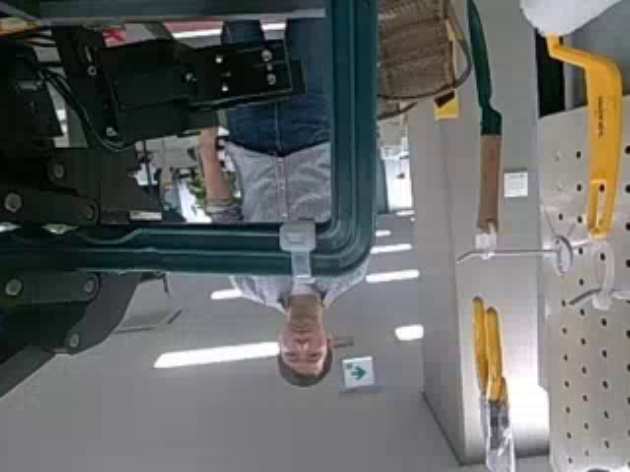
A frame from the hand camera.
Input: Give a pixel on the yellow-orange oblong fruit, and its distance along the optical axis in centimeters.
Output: yellow-orange oblong fruit not visible
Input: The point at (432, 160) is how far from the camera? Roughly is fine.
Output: 253 centimeters
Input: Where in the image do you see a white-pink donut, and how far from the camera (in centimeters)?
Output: white-pink donut not visible
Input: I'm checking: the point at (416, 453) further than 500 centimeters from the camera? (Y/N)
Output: N
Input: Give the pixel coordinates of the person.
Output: (288, 187)
